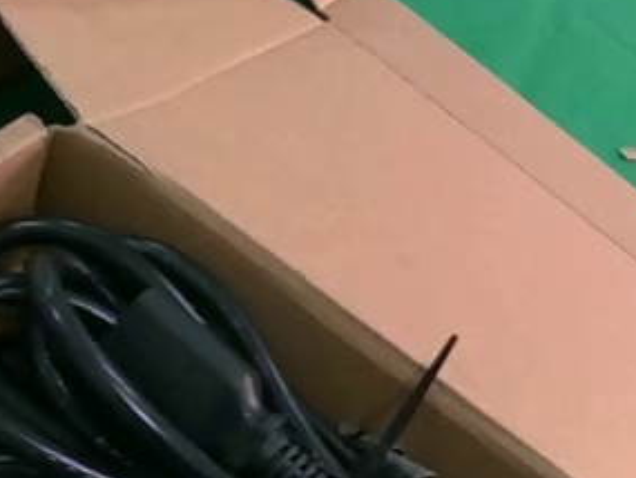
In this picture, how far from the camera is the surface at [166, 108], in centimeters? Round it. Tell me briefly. The surface at [166, 108] is at a depth of 24 centimeters.
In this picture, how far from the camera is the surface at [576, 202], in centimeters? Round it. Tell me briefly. The surface at [576, 202] is at a depth of 37 centimeters.
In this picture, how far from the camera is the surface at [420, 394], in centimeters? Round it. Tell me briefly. The surface at [420, 394] is at a depth of 21 centimeters.
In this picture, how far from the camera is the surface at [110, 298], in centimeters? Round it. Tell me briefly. The surface at [110, 298] is at a depth of 20 centimeters.
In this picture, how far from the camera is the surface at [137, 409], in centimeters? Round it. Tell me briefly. The surface at [137, 409] is at a depth of 18 centimeters.
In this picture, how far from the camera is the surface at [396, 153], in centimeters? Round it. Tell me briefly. The surface at [396, 153] is at a depth of 31 centimeters.
